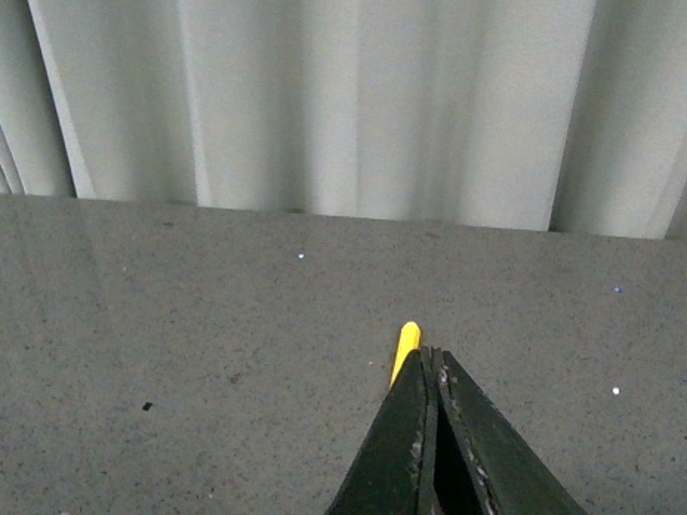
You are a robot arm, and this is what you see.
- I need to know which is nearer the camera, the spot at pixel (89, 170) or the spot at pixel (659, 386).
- The spot at pixel (659, 386) is nearer the lens.
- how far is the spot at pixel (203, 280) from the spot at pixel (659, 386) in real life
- It comes to 39.7cm.
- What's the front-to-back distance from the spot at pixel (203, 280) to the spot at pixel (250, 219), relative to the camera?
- The gap is 9.1cm.
